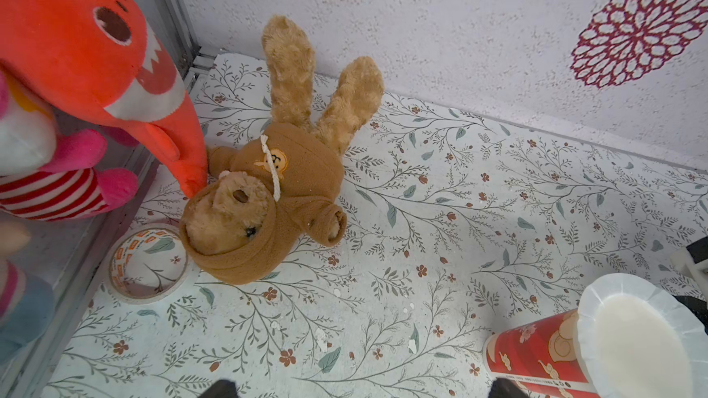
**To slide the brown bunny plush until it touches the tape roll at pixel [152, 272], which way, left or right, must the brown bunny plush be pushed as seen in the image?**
left

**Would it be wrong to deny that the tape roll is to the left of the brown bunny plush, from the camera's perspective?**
yes

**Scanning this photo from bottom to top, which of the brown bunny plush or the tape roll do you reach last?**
the brown bunny plush

